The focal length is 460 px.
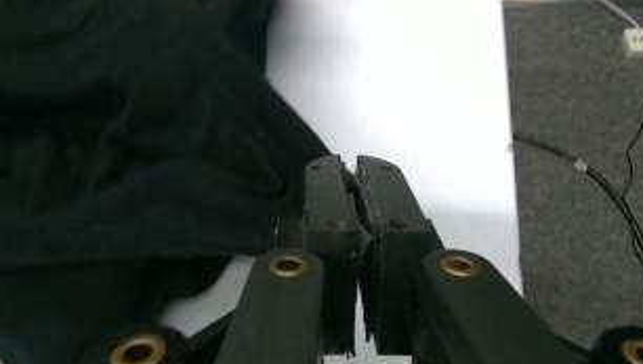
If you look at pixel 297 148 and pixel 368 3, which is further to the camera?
pixel 368 3

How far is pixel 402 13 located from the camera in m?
0.242

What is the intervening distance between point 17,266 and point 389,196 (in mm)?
158

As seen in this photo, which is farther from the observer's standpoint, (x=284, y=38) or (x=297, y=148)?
(x=284, y=38)

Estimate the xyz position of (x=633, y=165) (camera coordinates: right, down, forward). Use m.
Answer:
(0.613, -0.034, 0.907)

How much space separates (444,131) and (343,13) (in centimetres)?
9.6

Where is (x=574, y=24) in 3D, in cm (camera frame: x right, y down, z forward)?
(61.9, -38.6, 111.3)

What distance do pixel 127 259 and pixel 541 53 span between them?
1136mm

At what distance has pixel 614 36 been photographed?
107.7 cm

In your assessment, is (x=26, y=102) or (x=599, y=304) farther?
(x=599, y=304)

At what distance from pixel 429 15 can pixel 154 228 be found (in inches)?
6.81

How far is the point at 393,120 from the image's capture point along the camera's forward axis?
20.6cm

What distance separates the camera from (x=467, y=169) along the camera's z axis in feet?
0.618

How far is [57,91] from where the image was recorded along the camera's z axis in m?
0.217

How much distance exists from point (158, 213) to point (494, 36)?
17.8 cm

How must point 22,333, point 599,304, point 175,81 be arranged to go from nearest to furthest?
1. point 22,333
2. point 175,81
3. point 599,304

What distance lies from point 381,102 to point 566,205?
0.829 metres

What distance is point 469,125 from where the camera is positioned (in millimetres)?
200

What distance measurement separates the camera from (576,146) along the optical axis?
37.22 inches

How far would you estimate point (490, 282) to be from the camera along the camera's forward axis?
68mm

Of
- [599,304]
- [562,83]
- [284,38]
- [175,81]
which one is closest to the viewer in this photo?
[175,81]

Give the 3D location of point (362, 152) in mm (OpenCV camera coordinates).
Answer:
(18, -13, 200)

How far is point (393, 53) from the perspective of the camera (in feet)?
0.748
